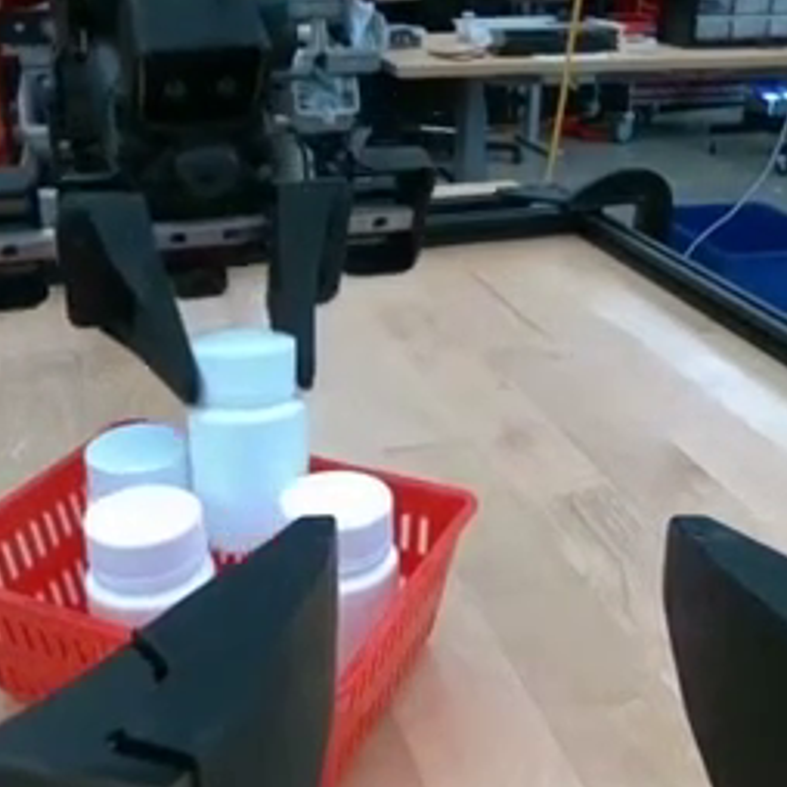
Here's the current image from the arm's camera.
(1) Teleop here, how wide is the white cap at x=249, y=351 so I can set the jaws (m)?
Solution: 0.031 meters.
